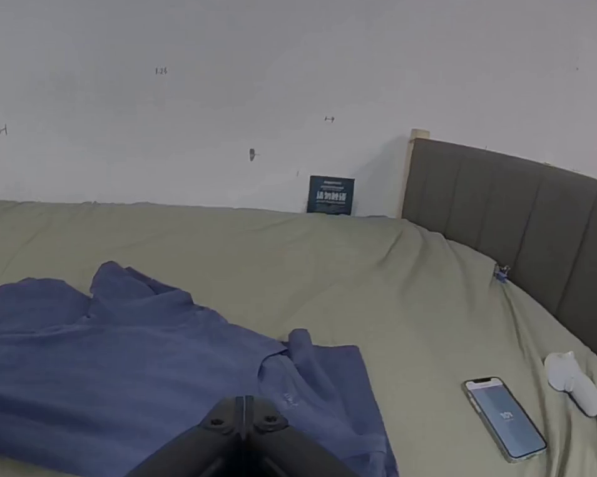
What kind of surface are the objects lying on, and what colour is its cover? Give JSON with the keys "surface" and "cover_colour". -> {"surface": "bed", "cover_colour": "olive green"}
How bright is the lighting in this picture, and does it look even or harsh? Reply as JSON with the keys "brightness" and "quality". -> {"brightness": "dim", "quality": "even"}
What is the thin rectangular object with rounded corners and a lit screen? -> It is a smartphone.
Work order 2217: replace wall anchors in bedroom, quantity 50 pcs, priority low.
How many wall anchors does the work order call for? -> 50 pcs
nearer the camera? the dark card at (331,192) or the phone at (503,428) -> The phone
How far off is the surface at (357,164) from the dark card at (331,192)? -> Around 14.9 cm
